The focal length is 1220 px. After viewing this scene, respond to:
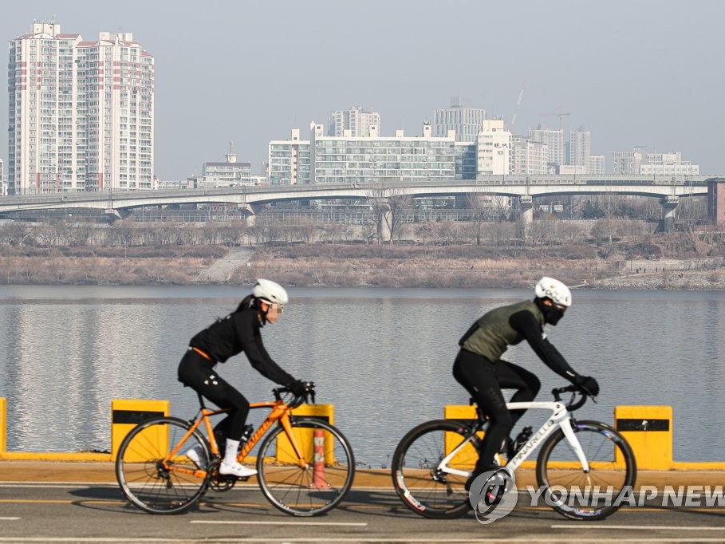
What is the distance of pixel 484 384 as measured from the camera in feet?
36.6

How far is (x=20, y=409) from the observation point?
127ft

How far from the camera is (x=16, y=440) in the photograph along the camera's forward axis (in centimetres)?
3176

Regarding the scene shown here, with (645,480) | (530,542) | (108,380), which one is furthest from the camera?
(108,380)

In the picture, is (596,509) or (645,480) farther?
(645,480)

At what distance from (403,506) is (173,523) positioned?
7.75 feet

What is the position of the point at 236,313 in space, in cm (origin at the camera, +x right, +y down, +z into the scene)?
(-118, 38, 1141)

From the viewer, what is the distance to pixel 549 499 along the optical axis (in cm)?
1159

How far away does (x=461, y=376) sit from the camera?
11.3 metres

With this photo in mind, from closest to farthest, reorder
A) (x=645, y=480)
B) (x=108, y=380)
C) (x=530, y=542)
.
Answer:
(x=530, y=542) → (x=645, y=480) → (x=108, y=380)

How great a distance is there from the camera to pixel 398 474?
11.5 metres

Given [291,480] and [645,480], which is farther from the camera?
[645,480]

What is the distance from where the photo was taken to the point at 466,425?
11285 millimetres

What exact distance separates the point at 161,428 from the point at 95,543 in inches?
56.0

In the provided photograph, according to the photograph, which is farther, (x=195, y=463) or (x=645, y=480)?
(x=645, y=480)

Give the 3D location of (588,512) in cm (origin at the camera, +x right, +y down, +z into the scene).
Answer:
(211, 224, 1139)

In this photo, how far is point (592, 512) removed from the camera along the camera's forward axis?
37.3 feet

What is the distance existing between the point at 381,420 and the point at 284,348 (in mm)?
28100

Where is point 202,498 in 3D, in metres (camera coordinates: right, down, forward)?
(-1.65, 2.34, 12.60)

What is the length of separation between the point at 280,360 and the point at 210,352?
151ft

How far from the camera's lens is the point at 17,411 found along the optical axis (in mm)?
37993

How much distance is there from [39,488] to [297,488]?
3.23 meters

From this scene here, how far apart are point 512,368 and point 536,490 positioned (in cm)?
199
